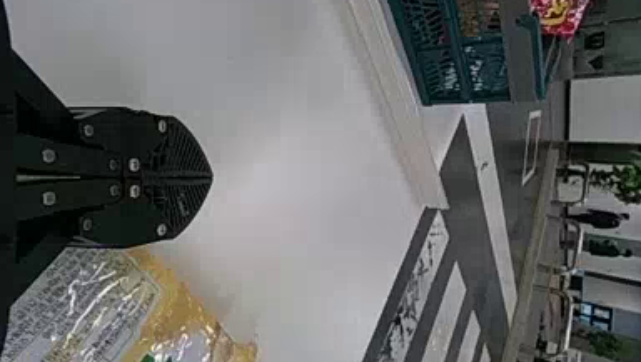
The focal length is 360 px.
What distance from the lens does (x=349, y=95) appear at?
1.307 feet

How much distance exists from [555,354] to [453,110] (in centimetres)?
697.9

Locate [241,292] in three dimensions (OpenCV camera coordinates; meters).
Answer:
(-0.065, 0.092, 0.300)

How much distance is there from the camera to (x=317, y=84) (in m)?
0.354

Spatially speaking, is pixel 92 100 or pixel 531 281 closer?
pixel 92 100

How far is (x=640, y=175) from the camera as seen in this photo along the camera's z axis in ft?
21.406

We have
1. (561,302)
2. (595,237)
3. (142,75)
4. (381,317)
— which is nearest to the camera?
(142,75)

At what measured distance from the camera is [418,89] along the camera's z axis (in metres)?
0.532

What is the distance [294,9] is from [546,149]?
809.4cm

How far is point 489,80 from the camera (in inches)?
18.84

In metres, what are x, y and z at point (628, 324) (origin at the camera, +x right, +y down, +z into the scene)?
(9.352, 4.365, 11.028)

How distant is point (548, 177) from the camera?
701.4 cm

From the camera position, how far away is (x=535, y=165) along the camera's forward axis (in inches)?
242.38

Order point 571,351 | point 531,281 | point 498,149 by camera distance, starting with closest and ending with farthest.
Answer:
point 498,149, point 531,281, point 571,351

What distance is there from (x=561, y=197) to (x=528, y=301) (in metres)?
2.817

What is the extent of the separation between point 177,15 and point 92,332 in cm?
20.3

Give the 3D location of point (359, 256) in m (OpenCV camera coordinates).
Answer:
(0.048, 0.092, 0.444)

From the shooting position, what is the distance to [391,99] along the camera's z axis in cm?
43.7

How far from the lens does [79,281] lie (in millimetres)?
203

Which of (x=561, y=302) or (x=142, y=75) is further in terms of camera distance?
(x=561, y=302)

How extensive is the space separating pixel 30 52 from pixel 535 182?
729.6 centimetres

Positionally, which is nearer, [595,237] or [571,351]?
[571,351]
